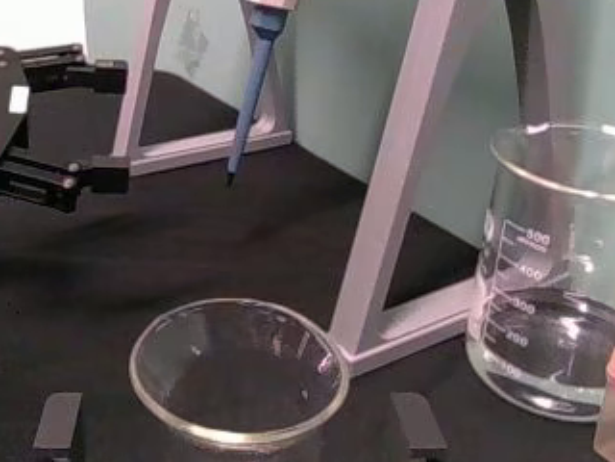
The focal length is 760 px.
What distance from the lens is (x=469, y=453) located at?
0.354 m

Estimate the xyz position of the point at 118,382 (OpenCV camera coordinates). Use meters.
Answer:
(-0.094, 0.075, 0.371)

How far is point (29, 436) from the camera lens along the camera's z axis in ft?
1.098

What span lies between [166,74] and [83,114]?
6.41 inches

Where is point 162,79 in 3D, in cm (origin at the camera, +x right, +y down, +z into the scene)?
(-16.2, -16.9, 82.6)

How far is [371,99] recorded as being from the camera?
22.91 inches

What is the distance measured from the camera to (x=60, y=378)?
1.214ft

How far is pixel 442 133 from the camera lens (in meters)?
0.526

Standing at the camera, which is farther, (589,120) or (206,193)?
(206,193)

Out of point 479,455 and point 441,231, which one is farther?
point 441,231

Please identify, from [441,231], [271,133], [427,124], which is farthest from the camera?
[271,133]

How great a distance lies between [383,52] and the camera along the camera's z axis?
55.9 cm

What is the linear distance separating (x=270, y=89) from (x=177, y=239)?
211mm

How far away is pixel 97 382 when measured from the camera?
37.0 centimetres

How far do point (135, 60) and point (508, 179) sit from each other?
1.047 ft

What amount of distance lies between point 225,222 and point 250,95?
0.416 ft

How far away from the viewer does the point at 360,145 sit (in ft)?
1.988

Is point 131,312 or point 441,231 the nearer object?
point 131,312

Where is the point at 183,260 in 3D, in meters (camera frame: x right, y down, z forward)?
(-0.080, 0.019, 0.480)

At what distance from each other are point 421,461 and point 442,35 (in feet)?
0.746

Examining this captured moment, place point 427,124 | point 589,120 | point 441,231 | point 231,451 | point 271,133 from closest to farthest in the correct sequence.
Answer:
point 231,451 < point 427,124 < point 589,120 < point 441,231 < point 271,133

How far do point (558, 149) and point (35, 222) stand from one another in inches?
13.21

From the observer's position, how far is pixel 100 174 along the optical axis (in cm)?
34.6
